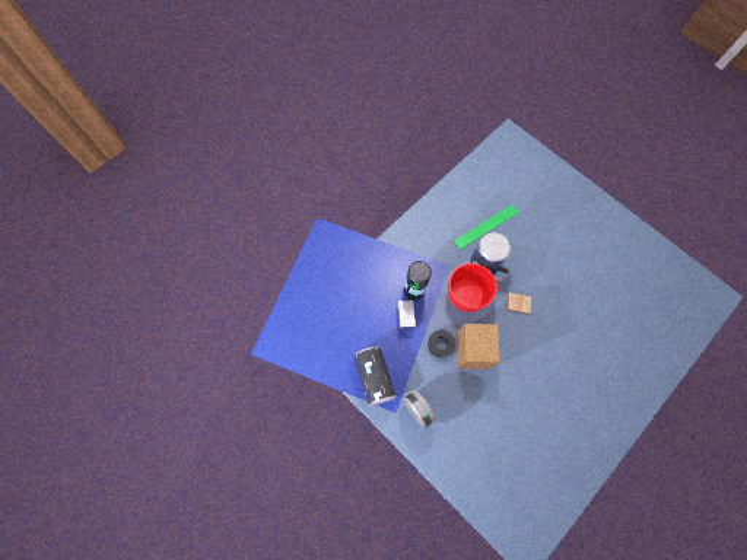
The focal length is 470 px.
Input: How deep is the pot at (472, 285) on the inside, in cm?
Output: 7.1 cm
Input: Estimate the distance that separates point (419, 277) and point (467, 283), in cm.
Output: 19.2 cm
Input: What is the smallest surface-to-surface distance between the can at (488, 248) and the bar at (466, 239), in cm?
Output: 2.6 cm
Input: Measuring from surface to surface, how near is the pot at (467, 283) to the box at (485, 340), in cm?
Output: 4.2 cm
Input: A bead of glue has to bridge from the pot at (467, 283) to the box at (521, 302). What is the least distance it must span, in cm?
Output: 5.5 cm
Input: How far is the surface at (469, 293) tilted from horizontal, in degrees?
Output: 0°
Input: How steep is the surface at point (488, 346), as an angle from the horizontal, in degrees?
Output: 0°
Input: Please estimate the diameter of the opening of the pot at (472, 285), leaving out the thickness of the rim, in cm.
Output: 10.6 cm
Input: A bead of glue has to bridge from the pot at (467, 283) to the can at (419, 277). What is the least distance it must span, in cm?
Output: 4.8 cm
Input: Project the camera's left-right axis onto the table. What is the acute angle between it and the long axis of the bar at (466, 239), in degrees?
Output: 34°
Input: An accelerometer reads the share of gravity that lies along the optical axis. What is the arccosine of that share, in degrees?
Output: 20°
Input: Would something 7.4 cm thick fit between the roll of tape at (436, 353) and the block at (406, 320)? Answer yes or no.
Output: no
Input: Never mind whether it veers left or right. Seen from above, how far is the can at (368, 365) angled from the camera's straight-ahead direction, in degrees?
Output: 21°
